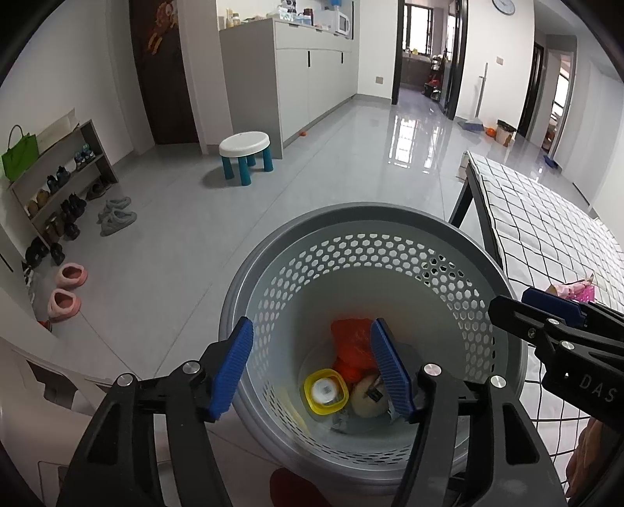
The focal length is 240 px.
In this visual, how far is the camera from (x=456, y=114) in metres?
2.188

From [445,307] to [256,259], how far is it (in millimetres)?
232

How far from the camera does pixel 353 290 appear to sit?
0.327 meters

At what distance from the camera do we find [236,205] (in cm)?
102.7

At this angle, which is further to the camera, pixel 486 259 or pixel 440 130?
pixel 440 130

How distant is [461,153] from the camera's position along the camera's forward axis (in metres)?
1.566

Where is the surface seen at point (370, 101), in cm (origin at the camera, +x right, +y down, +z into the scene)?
(72.8, -198.9, 243.9)

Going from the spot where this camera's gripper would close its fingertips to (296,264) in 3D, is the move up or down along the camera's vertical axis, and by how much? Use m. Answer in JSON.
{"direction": "up", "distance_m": 0.031}

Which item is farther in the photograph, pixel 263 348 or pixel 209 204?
pixel 209 204

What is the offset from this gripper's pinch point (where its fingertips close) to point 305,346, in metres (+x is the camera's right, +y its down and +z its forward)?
(-0.010, 0.093, 0.212)

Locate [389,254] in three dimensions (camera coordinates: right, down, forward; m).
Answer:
(0.095, -0.008, 0.287)

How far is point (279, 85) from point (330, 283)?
3.897 feet

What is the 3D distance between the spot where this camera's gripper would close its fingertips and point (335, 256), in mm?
163

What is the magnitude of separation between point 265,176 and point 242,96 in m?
0.513

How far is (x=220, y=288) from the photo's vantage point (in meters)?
0.745

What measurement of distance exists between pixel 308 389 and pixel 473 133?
3.034 metres

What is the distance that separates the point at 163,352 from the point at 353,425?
1.945 feet

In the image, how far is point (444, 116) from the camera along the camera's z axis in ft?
7.697

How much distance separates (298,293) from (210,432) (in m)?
0.493

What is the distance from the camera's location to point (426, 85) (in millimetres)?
3165

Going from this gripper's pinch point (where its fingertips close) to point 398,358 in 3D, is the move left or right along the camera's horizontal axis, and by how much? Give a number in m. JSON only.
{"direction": "right", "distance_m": 0.032}

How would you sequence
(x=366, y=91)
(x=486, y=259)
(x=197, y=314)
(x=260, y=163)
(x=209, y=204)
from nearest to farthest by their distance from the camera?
(x=486, y=259)
(x=197, y=314)
(x=209, y=204)
(x=260, y=163)
(x=366, y=91)

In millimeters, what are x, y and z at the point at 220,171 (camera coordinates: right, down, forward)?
(-536, -526, 1255)

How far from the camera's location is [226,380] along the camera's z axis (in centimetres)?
7.6

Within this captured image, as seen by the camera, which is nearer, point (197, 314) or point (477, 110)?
point (197, 314)

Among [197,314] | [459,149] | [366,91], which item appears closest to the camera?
[197,314]

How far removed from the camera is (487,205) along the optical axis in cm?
29.4
